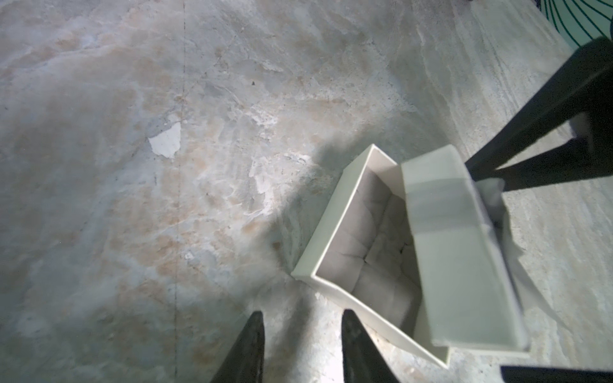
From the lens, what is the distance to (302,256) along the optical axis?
0.118m

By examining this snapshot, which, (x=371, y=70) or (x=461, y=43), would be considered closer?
(x=371, y=70)

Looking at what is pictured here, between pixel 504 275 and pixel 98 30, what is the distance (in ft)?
0.751

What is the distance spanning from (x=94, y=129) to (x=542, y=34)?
1.737 ft

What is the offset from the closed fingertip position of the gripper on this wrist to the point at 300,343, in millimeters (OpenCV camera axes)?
(-1, 19, 13)

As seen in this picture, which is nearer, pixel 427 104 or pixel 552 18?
pixel 427 104

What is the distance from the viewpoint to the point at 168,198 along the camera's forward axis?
0.109 meters

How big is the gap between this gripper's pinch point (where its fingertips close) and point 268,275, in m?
0.027

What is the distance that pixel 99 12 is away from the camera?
126 mm

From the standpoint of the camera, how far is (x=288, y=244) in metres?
0.120

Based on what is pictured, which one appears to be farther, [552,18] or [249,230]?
[552,18]

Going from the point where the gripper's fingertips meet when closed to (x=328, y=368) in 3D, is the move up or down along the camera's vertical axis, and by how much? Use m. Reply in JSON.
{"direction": "down", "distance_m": 0.031}

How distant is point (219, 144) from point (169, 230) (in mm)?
51

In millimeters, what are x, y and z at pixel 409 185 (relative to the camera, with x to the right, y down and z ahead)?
(57, -5, 114)

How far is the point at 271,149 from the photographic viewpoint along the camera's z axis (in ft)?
0.438

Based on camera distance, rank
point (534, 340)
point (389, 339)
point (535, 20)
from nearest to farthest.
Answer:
point (389, 339) → point (534, 340) → point (535, 20)

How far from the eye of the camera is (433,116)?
7.41 inches

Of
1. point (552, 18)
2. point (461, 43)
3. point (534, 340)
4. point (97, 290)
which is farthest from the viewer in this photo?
point (552, 18)

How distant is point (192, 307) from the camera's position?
9.9cm

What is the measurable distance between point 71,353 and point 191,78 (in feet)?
0.446

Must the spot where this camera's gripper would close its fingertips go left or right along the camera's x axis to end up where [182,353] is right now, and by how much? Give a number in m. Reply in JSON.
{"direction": "left", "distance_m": 0.053}

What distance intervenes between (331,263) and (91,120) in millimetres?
143

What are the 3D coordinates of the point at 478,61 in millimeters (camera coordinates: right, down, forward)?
(194, -139, 237)

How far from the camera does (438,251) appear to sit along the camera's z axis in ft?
0.310

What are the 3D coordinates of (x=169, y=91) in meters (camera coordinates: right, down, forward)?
(-0.077, -0.057, 0.125)

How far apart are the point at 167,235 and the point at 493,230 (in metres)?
0.146

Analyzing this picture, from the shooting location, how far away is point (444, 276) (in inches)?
3.53
